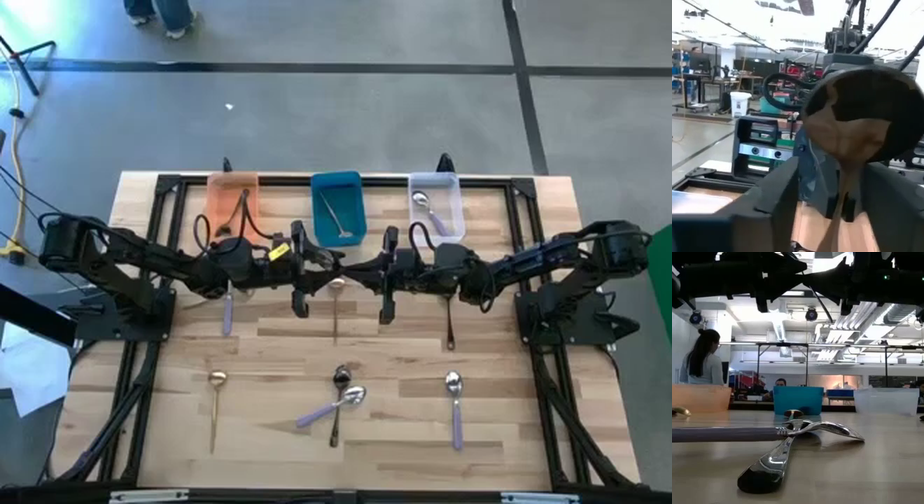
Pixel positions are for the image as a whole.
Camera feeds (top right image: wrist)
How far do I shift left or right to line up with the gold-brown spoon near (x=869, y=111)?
0.5in right
